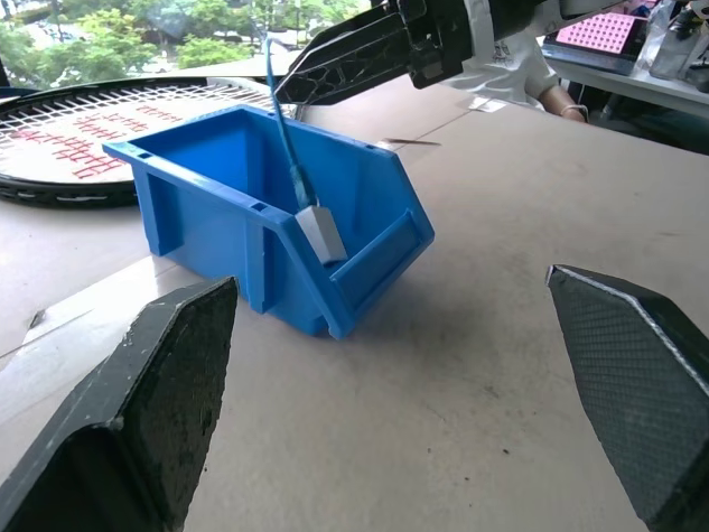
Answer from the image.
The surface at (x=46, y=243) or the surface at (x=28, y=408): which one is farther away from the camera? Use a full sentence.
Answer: Of the surface at (x=46, y=243) and the surface at (x=28, y=408), the one with the larger depth is the surface at (x=46, y=243).
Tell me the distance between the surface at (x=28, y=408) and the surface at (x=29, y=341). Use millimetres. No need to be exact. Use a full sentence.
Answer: The direct distance between the surface at (x=28, y=408) and the surface at (x=29, y=341) works out to 45 mm.
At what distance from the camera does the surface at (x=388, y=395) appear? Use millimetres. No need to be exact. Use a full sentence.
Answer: The surface at (x=388, y=395) has a depth from the camera of 229 mm.
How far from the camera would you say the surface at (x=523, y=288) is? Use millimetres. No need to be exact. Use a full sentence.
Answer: The surface at (x=523, y=288) has a depth from the camera of 309 mm.
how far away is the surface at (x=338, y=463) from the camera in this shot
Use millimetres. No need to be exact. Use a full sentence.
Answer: From the lens, the surface at (x=338, y=463) is about 195 mm away.
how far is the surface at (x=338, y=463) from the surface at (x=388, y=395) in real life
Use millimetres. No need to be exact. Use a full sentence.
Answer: The real-world distance between the surface at (x=388, y=395) and the surface at (x=338, y=463) is approximately 46 mm.
